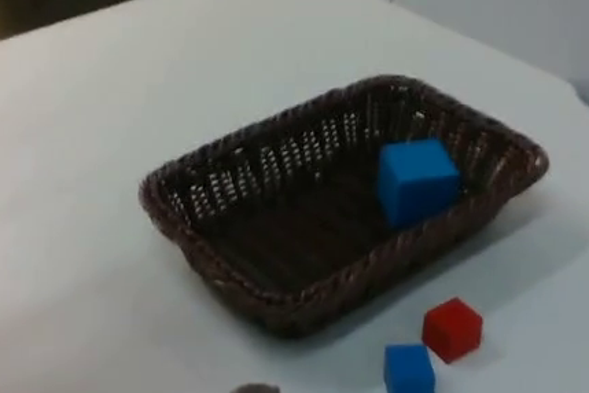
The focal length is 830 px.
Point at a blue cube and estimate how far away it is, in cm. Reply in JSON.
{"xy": [418, 179], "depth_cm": 65.1}
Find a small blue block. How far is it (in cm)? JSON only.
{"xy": [408, 374], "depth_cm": 54.7}
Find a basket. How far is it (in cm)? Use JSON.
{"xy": [271, 212], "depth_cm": 70.9}
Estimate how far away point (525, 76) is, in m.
0.914
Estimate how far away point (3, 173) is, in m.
0.772
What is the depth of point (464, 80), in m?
0.908
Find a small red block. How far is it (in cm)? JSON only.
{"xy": [452, 326], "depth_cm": 57.9}
